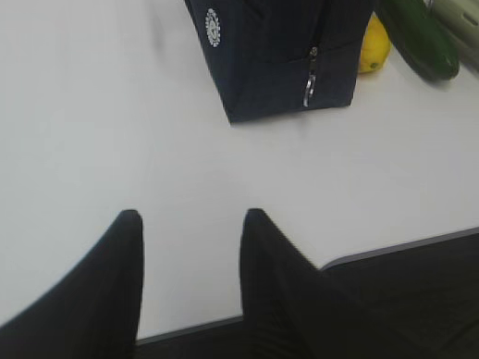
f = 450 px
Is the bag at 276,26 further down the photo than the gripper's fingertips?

no

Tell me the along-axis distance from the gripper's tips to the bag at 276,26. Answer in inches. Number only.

9.9

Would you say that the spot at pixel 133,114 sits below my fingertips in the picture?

no

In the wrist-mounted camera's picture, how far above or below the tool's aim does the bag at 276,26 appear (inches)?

0.8 up

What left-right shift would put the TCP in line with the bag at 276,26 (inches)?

2.6 right

